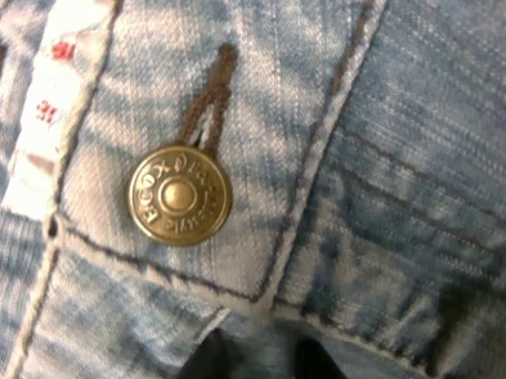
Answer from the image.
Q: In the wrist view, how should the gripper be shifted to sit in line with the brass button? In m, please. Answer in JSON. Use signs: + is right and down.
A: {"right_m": -0.016, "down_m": -0.038}
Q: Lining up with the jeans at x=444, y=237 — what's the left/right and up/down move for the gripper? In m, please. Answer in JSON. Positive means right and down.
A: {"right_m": 0.041, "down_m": -0.025}
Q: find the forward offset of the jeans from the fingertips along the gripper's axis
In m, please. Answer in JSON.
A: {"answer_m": 0.010}
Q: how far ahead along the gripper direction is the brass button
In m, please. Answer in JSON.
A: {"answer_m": 0.009}
